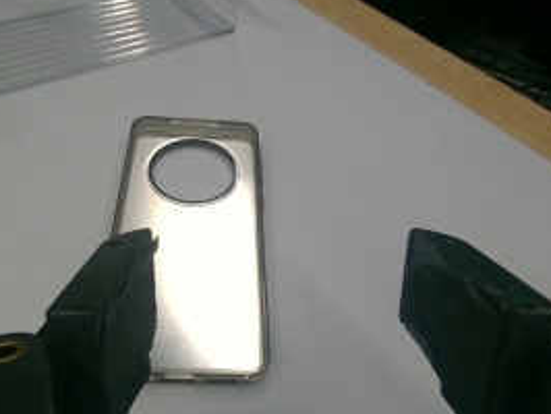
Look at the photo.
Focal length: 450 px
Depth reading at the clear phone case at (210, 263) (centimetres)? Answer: 23.4 cm
